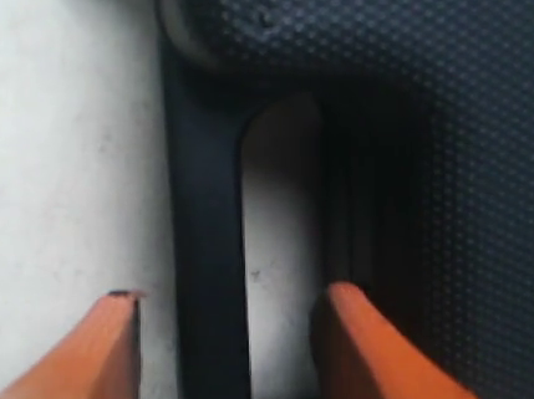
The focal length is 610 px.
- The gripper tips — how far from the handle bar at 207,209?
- Around 1in.
